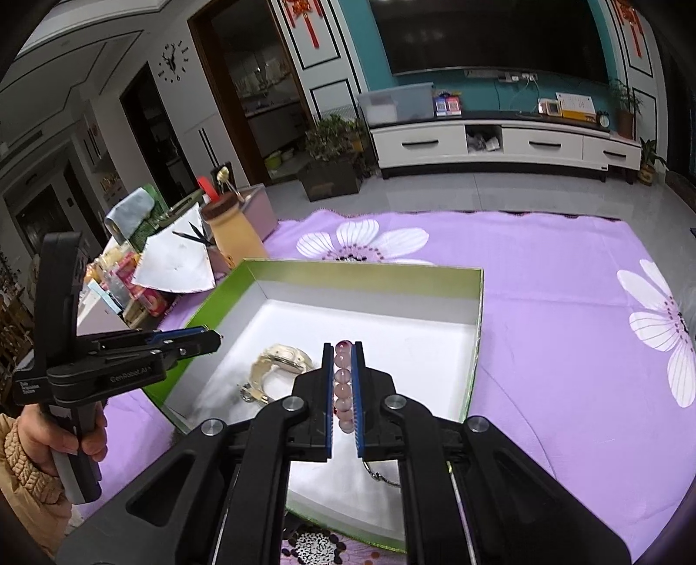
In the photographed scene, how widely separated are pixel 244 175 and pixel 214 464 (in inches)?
112.45

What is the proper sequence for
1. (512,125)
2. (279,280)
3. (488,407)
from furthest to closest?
(512,125) → (279,280) → (488,407)

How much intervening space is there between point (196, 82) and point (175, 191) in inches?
72.98

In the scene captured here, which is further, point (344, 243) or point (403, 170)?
point (403, 170)

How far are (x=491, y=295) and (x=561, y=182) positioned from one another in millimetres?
1662

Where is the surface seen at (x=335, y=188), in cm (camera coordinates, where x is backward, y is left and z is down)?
(-172.1, 5.8, -63.1)

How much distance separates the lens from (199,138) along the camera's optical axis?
2243 mm

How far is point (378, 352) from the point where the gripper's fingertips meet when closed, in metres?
0.132

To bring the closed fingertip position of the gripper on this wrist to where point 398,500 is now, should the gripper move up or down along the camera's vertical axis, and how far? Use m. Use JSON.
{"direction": "down", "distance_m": 0.122}

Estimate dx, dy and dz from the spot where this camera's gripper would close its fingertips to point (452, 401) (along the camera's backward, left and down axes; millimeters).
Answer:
(-63, -88, 62)

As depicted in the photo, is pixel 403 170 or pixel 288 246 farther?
pixel 403 170

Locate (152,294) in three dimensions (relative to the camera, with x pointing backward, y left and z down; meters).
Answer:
(-0.422, 0.371, 0.023)

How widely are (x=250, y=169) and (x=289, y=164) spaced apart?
26.85 inches

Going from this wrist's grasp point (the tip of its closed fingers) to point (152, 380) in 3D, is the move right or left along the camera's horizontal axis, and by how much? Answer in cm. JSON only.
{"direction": "left", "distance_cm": 11.8}

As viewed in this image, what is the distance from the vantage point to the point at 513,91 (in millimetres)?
1205

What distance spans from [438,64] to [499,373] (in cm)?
191.7

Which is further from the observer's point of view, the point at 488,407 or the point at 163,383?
the point at 163,383

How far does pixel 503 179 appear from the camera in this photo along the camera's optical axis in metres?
1.364

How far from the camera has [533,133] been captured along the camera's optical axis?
1132 mm

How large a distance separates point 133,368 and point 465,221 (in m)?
0.436

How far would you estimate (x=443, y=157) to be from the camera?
1.492 m

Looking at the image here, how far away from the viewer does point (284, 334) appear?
1.007 ft

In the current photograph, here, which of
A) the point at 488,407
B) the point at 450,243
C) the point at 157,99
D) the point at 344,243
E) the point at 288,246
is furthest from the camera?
the point at 157,99

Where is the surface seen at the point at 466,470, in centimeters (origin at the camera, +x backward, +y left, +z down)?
(-5.3, -3.3, 5.1)

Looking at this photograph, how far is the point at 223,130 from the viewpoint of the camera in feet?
6.983

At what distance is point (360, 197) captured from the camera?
5.369 ft

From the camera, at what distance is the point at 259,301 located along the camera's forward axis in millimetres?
351
